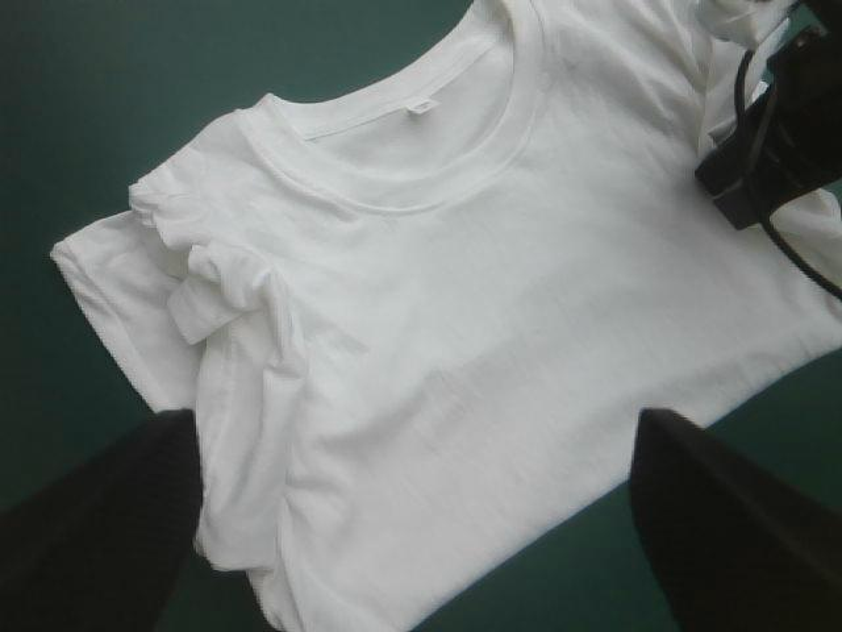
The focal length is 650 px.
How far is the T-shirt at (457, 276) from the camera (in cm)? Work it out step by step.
Real span: about 26.8 cm
Edges: (363, 87), (575, 511)
Span in pixels = sqrt((575 - 363)^2 + (511 - 87)^2) = 474 px
Distance from the camera = focal length * real span / span in pixels = 650 * 26.8 / 474 = 36.8 cm
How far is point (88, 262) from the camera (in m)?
0.339
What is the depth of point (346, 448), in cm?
33.6
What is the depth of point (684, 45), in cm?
41.8
